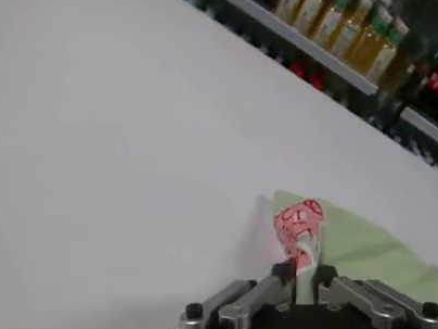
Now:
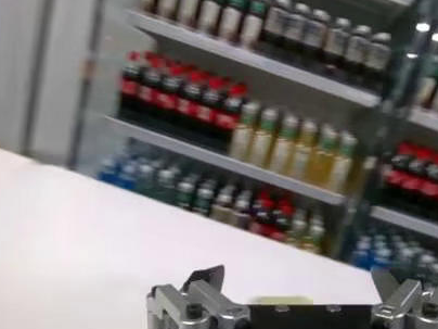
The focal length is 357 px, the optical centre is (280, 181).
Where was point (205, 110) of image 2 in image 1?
out of view
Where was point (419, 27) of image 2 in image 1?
out of view
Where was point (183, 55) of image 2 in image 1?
out of view
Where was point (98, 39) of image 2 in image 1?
out of view
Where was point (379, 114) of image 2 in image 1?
out of view
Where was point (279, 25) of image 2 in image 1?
out of view
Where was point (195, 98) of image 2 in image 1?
out of view
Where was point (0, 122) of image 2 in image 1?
out of view
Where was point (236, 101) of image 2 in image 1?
out of view
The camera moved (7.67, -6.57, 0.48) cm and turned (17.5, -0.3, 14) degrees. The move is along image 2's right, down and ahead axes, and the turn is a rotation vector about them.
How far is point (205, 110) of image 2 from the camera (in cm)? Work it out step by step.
In image 1: out of view, so can't triangulate
Estimated depth ~ 120.4 cm
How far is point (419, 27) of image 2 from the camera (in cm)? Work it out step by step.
In image 1: out of view, so can't triangulate
Estimated depth ~ 105.8 cm
